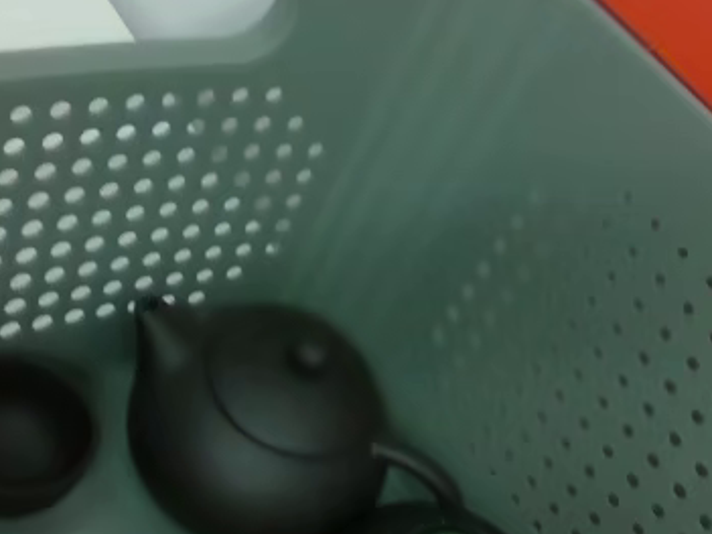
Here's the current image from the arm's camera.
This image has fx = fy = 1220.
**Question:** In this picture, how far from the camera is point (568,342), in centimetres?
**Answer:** About 34.6 centimetres

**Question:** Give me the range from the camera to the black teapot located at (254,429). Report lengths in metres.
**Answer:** About 0.336 metres

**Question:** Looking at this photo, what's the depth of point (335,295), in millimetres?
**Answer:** About 400 millimetres

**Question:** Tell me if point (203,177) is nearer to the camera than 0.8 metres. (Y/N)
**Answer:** Y

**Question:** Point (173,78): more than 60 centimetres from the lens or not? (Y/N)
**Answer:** N

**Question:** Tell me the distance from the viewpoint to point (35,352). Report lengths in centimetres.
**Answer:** About 36.5 centimetres

